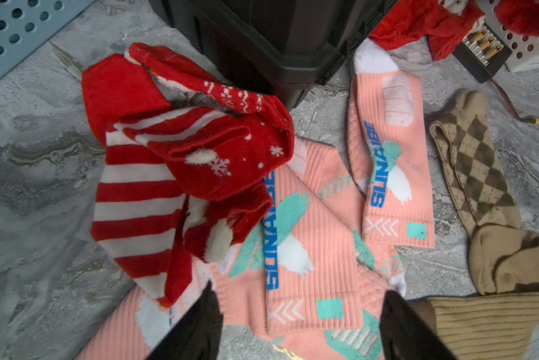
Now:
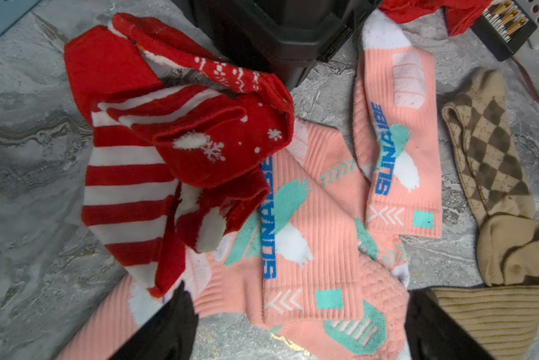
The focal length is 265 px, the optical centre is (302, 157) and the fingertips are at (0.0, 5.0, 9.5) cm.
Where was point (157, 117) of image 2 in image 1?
[170, 136]
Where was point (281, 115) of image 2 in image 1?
[282, 133]
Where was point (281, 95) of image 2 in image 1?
[282, 115]
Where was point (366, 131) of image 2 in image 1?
[360, 147]
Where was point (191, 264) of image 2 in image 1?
[197, 276]
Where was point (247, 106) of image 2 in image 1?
[251, 125]
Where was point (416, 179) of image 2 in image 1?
[408, 192]
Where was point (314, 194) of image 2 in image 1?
[313, 207]
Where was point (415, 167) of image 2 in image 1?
[407, 180]
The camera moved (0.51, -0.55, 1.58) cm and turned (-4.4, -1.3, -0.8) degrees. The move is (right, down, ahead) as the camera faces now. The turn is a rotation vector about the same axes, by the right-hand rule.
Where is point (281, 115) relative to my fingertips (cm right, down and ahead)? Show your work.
Same point in image 1: (282, 133)
Lens distortion: small
Without the rotation = (282, 133) rotated by (4.4, 1.3, 0.8) degrees = (288, 112)
Disparity in x = 288 − 281 = 7 px, too small to triangulate
Depth by eye ≈ 21.3 cm
Right of the camera ≈ -1.7 cm
Down from the camera ≈ -3.1 cm
Offset = (right, down, depth) − fingertips = (-1.7, -3.1, 21.3) − (0.0, 5.0, 9.5) = (-1.7, -8.1, 11.8) cm
Between the fingers? no
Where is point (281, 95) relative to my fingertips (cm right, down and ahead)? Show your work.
Same point in image 1: (282, 115)
Lens distortion: small
Without the rotation = (282, 115) rotated by (4.4, 1.3, 0.8) degrees = (289, 94)
Disparity in x = 289 − 281 = 8 px, too small to triangulate
Depth by eye ≈ 21.7 cm
Right of the camera ≈ -1.7 cm
Down from the camera ≈ -4.7 cm
Offset = (right, down, depth) − fingertips = (-1.7, -4.7, 21.7) − (0.0, 5.0, 9.5) = (-1.7, -9.7, 12.2) cm
Between the fingers? no
